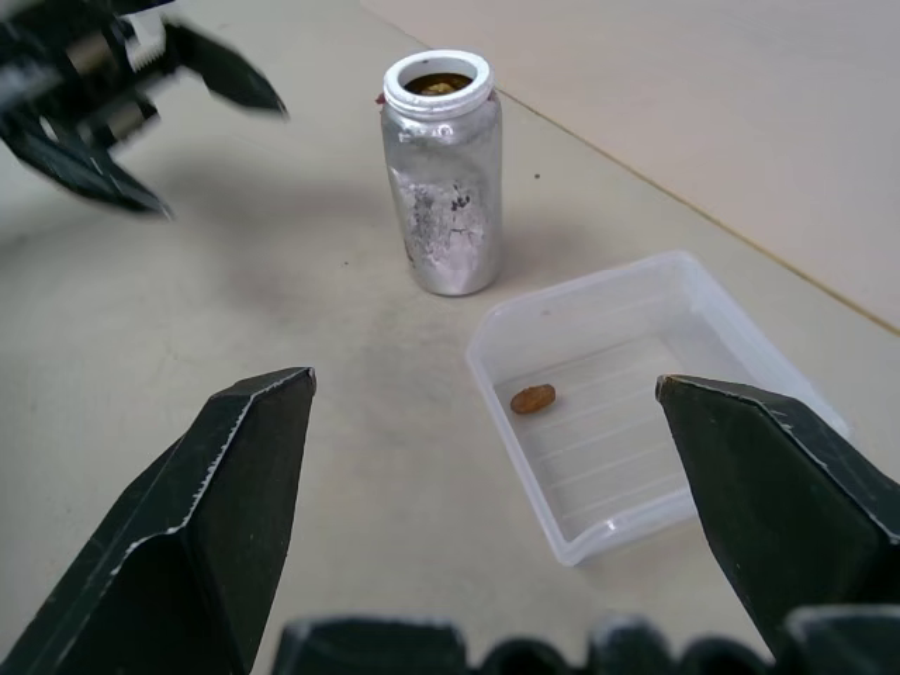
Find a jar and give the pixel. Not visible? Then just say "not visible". (440, 172)
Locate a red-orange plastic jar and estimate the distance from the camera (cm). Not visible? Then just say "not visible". not visible
